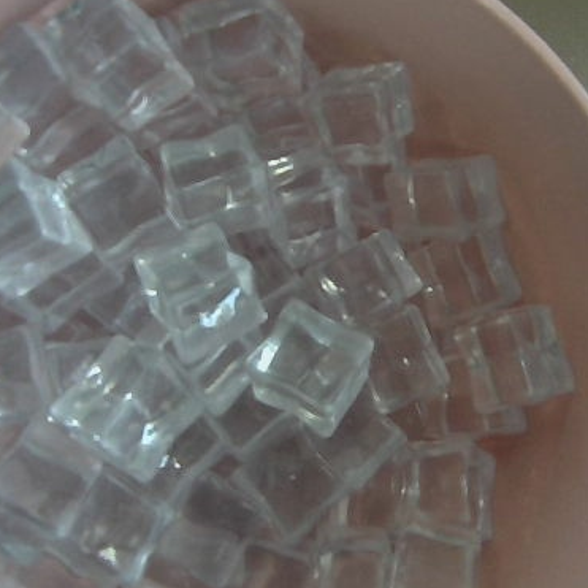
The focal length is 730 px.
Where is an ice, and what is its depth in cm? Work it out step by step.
Location: (309, 366)
Edges: (264, 339), (358, 393)
Apparent size = √((358 − 264)² + (393 − 339)²) = 108 px
Real size ≈ 2.7 cm
Distance = focal length × real size ÷ apparent size = 730 × 2.7 ÷ 108 = 18.3 cm
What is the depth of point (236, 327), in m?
0.17
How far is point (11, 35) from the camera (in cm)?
15.4
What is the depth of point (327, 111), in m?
0.19
